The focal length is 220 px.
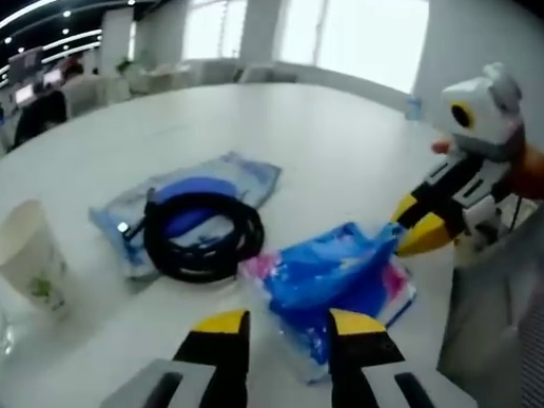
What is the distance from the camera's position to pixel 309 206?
266 mm

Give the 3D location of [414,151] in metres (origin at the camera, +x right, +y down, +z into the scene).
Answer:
(0.435, -0.170, 0.574)

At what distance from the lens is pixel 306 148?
422 millimetres

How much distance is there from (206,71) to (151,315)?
8.815 feet

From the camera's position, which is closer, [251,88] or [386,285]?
[386,285]

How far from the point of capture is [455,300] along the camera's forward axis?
0.16m

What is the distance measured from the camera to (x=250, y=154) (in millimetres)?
367

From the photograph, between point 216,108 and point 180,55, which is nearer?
point 216,108

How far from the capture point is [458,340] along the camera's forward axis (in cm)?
12.0

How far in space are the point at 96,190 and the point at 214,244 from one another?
216mm

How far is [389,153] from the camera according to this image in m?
0.49

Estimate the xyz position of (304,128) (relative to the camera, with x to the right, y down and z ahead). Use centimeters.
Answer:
(7.9, -19.2, 53.8)

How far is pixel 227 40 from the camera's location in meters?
2.72

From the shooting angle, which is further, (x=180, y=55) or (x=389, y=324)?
(x=180, y=55)

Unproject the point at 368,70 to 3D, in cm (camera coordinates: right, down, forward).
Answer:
(96.0, -140.1, 185.0)

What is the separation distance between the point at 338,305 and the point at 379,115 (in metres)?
1.14

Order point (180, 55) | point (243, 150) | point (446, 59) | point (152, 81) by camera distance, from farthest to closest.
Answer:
1. point (180, 55)
2. point (152, 81)
3. point (446, 59)
4. point (243, 150)

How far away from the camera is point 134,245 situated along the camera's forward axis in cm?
16.8

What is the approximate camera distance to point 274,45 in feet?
7.69

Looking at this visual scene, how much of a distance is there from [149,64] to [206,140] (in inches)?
209.36

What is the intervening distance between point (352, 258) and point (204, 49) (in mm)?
4148

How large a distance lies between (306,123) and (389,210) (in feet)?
1.26

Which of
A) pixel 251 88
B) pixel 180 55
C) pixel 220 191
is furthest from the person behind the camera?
pixel 180 55
